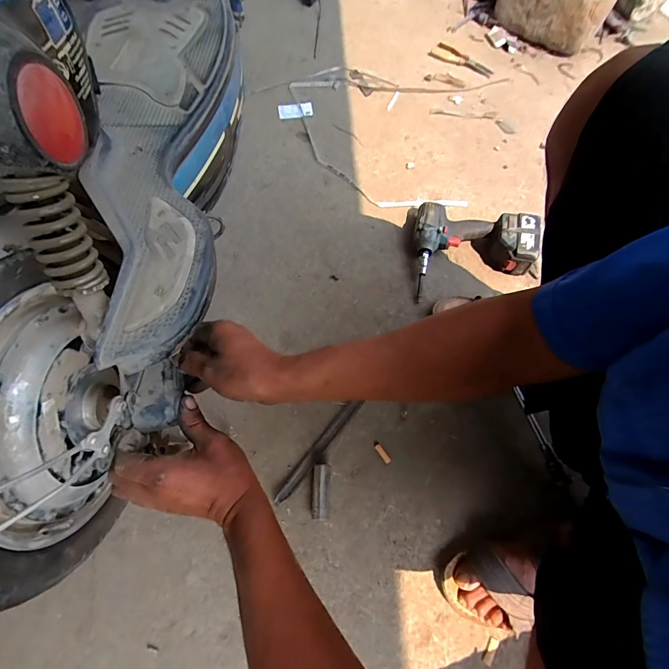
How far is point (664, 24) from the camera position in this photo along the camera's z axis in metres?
0.908

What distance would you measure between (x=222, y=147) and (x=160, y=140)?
0.386 feet

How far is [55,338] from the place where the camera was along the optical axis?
33.4cm

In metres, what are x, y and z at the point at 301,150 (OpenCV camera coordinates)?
(-0.081, -0.451, 0.875)

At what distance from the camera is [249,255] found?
0.762 m

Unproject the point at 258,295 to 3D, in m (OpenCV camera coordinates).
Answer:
(-0.153, -0.080, 0.721)

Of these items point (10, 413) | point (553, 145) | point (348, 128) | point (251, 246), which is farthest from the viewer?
point (348, 128)

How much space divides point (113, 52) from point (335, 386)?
568mm

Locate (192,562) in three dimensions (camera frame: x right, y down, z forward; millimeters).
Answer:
(-206, 331, 518)

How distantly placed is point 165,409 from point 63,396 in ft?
0.289

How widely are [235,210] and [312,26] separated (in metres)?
0.615

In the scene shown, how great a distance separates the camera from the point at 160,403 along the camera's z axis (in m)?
0.364

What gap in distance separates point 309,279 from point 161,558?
1.741ft

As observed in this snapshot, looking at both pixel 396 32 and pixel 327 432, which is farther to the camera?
pixel 396 32

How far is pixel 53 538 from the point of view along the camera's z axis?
344 millimetres

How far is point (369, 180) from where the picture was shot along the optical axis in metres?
0.849

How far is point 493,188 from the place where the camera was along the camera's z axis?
824mm

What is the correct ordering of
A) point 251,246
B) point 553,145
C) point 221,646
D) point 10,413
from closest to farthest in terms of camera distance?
point 10,413 → point 553,145 → point 221,646 → point 251,246

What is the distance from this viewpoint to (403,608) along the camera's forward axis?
50.6cm

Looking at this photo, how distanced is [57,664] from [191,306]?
53.3 centimetres

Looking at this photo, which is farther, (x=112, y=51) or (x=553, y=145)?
(x=112, y=51)

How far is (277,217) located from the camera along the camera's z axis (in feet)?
2.669

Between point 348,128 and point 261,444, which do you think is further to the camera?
point 348,128
